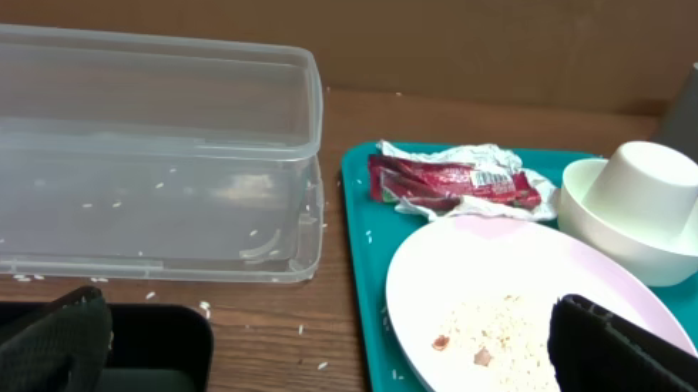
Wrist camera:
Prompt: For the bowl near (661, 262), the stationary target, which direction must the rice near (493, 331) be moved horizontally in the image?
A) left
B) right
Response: B) right

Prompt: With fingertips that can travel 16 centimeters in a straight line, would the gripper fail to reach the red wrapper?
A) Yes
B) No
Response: A) Yes

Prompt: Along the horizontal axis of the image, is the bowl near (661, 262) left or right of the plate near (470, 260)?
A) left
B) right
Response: B) right

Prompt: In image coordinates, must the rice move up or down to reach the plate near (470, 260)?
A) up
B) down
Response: A) up

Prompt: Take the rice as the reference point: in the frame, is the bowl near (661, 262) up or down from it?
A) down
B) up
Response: B) up

